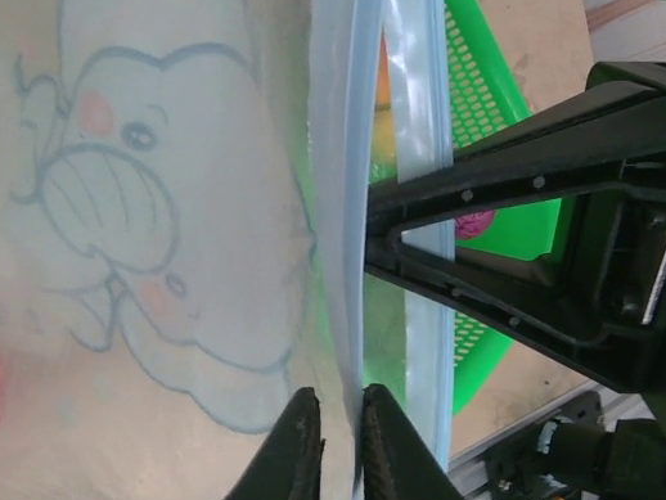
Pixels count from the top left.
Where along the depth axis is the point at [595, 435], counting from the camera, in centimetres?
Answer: 49 centimetres
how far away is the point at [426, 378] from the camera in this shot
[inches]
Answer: 5 inches
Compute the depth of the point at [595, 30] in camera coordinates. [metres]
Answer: 0.73 metres
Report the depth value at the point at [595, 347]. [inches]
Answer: 5 inches
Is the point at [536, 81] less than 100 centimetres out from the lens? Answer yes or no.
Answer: yes
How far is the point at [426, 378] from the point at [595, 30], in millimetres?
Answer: 782 millimetres
